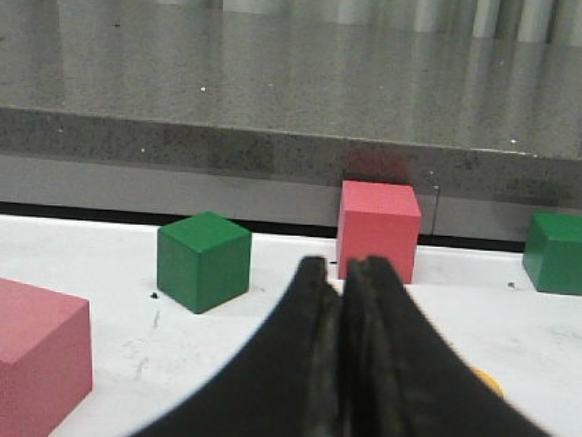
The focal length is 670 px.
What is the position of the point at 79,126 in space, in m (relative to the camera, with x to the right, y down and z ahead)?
(-0.175, -0.077, 0.574)

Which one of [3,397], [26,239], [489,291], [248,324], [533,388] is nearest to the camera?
[3,397]

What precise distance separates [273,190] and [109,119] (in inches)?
5.82

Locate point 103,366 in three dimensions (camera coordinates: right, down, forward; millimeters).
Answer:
(-112, 88, 433)

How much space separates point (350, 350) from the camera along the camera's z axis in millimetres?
109

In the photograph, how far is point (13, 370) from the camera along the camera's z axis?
0.34 meters

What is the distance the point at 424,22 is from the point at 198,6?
15.59 inches

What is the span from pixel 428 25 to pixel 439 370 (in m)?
1.13

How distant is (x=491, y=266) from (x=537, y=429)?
52.8 centimetres

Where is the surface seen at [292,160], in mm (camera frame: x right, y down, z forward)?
(1, -49, 577)

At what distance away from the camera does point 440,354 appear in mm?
86

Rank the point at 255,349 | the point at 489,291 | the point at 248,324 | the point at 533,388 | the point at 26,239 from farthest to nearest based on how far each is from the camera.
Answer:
the point at 26,239 → the point at 489,291 → the point at 248,324 → the point at 533,388 → the point at 255,349

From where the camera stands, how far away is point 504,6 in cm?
114.4

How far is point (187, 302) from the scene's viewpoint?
488 millimetres

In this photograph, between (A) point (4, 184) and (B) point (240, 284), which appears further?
(A) point (4, 184)

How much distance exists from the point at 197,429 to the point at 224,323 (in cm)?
41.6

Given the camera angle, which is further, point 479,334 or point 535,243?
point 535,243

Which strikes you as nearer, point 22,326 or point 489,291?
point 22,326

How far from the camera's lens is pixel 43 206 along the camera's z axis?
0.62 metres

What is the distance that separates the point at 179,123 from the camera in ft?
1.86

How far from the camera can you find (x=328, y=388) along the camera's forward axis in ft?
0.26

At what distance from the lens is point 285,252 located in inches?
22.61
